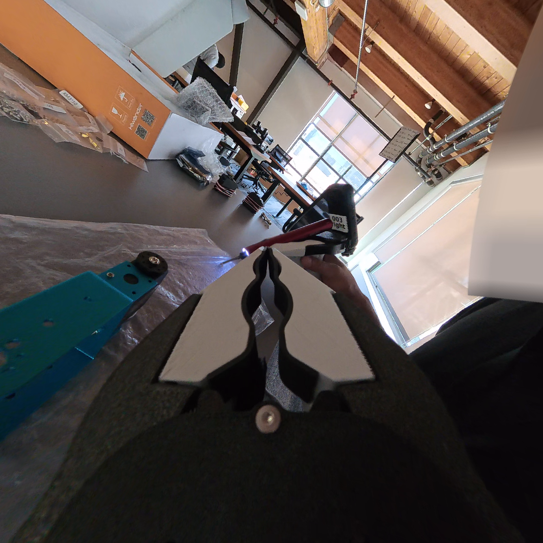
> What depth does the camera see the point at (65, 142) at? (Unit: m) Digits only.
0.26
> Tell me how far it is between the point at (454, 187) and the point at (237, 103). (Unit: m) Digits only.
4.37
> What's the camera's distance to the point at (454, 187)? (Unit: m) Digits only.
4.33
